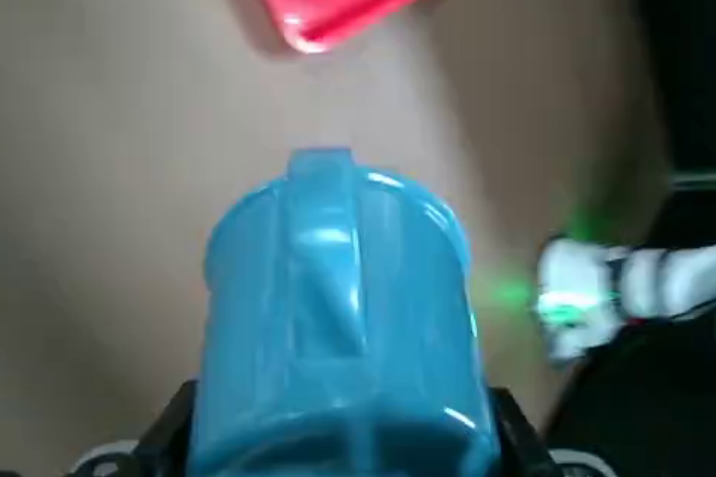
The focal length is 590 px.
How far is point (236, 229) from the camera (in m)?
0.147
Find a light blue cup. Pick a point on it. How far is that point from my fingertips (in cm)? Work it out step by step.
Where the fingertips would meet: pixel (352, 402), depth ≈ 15.6 cm
Light blue cup: pixel (345, 438), depth ≈ 10.9 cm
Forward = object depth - fingertip depth = 10.9 - 15.6 = -4.7 cm
Right of the fingertips ≈ 0.1 cm
Down from the fingertips ≈ -0.8 cm
Straight-line distance = √(forward² + right² + down²) = √((-4.7)² + 0.1² + (-0.8)²) = 4.8 cm
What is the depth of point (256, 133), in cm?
61.2
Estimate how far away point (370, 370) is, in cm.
10.9
